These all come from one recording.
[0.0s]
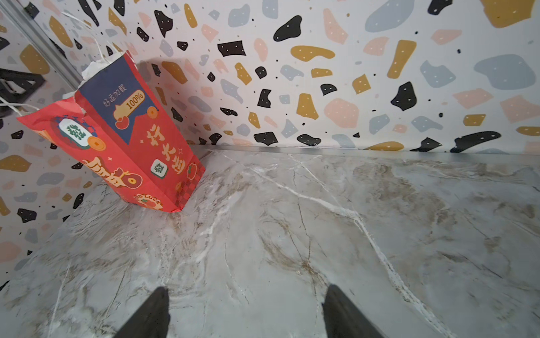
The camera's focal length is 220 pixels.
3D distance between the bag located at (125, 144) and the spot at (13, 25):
19.8 in
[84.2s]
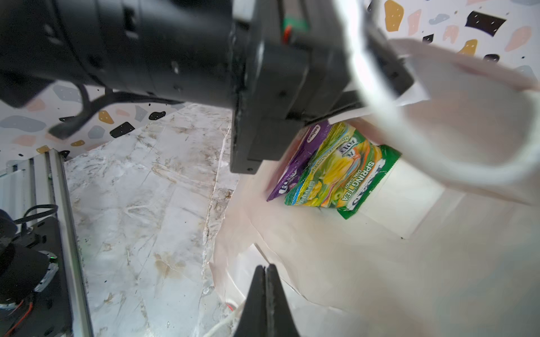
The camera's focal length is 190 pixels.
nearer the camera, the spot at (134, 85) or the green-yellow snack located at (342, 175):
the spot at (134, 85)
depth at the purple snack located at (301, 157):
9.4 in
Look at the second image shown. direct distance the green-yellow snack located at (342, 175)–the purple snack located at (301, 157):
2.9 in
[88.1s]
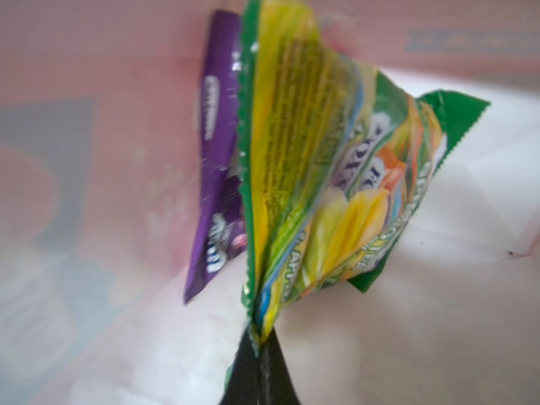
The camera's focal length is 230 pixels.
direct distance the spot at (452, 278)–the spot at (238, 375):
7.1 in
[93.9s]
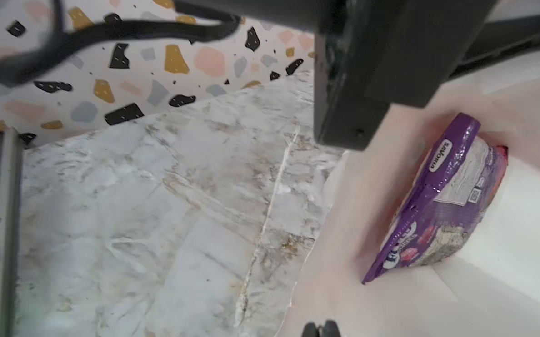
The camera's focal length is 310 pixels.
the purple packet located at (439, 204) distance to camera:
8.3 in
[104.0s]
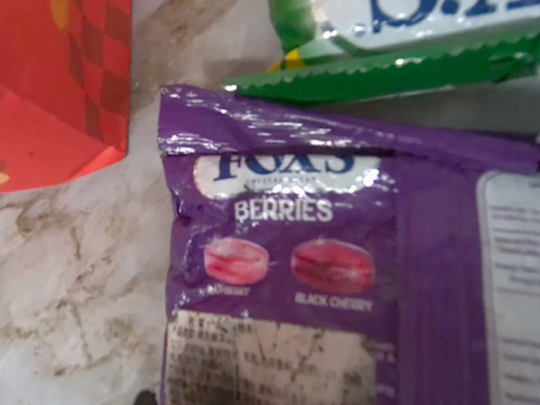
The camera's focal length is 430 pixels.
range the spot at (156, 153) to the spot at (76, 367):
2.7 in
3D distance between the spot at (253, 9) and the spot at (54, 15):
2.7 in
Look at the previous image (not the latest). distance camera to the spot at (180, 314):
11.8 in
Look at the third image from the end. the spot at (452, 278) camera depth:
6.9 in
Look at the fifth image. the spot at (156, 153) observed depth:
5.4 in
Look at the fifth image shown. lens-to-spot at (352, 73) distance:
3.7 in
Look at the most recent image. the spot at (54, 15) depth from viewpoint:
3.7 in
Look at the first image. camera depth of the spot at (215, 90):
18.5 in
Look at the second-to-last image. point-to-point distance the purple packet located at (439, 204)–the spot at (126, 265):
12.1 in
